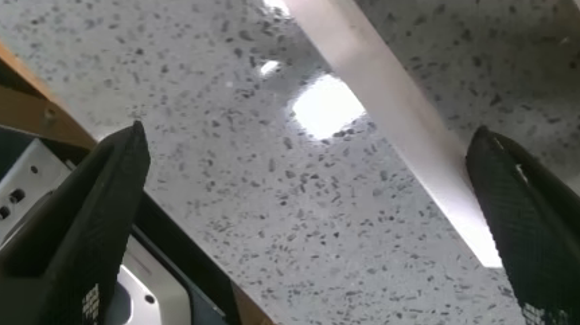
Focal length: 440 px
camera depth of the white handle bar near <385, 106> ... 0.118 meters.
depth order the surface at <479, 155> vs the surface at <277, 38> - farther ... The surface at <277, 38>.
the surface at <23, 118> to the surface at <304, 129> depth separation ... 0.114 meters.
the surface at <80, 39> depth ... 0.177 meters.
